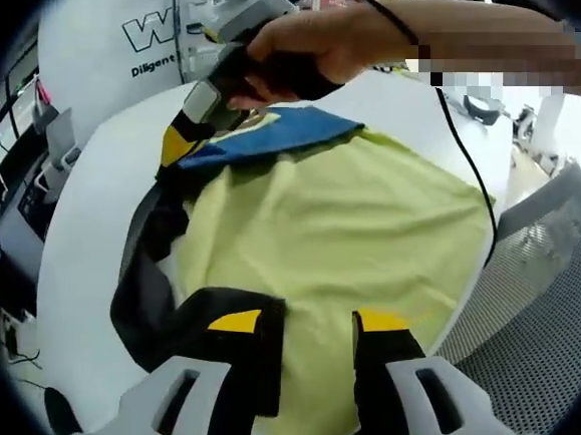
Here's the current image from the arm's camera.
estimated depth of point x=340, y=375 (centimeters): 10.7
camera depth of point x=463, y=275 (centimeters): 14.7
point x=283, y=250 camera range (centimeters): 17.5
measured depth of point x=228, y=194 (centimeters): 21.9
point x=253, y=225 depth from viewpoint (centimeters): 19.0
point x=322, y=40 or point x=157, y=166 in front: point x=322, y=40
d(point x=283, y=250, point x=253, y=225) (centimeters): 3.7
